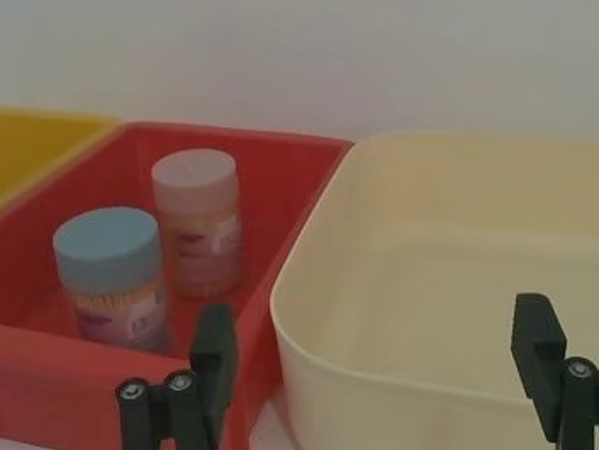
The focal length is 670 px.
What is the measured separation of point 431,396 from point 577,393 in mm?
104

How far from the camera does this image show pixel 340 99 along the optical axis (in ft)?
1.707

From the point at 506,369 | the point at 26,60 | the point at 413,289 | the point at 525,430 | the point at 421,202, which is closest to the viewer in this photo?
the point at 525,430

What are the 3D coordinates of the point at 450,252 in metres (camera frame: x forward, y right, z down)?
(0.462, 0.105, 0.019)

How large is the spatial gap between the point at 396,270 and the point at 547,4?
0.212 m

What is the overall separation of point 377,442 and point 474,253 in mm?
224

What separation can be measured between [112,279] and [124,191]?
0.185 m

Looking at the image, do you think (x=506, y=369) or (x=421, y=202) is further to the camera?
(x=421, y=202)

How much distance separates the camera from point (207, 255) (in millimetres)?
408

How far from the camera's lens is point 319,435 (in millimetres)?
283

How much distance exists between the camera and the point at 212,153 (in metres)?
0.415

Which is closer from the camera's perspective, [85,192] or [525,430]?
[525,430]

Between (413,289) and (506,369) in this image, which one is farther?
(413,289)

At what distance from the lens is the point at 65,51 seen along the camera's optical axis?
0.568 meters

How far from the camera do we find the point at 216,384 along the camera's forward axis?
151mm

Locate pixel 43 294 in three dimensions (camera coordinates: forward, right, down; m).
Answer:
(0.426, -0.157, 0.042)

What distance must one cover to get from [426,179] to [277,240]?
0.114 metres

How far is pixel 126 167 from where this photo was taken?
0.498m

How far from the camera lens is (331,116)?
530 mm

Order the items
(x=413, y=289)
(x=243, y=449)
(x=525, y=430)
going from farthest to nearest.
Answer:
(x=413, y=289) → (x=243, y=449) → (x=525, y=430)

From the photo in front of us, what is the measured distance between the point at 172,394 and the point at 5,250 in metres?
0.280

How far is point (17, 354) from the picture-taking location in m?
0.287

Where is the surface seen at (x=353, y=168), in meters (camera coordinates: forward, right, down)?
(0.431, 0.035, -0.036)
